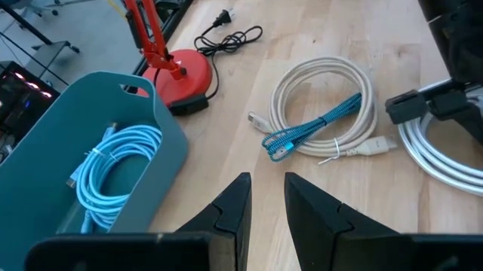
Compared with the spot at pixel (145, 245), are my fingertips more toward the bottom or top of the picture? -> The fingertips are closer to the top edge than the spot at pixel (145, 245).
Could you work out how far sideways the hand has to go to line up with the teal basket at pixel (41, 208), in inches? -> In the left-right direction, the teal basket at pixel (41, 208) is displaced from the claw by 12.3 in to the left.
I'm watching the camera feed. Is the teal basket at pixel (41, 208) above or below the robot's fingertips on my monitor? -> The teal basket at pixel (41, 208) appears below the robot's fingertips in the picture.
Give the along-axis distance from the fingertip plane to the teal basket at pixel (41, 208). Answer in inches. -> Looking down the gripper's axis, the fingertips are behind the teal basket at pixel (41, 208) by 8.1 in.
